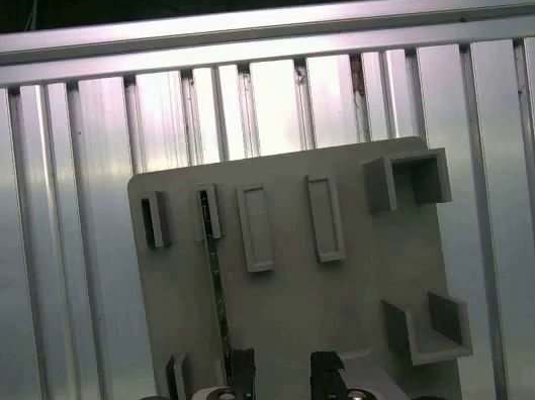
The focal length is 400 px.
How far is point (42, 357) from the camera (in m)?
0.275
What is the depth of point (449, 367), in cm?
27.6
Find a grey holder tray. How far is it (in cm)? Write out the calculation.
Pixel: (314, 260)
Endpoints: (148, 319), (444, 278)
Apparent size = sqrt((444 - 148)^2 + (319 - 278)^2) = 299 px
Physical size ≈ 20.5 cm
Depth = focal length * physical size / apparent size = 400 * 20.5 / 299 = 27.4 cm
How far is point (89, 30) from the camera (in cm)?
27.5
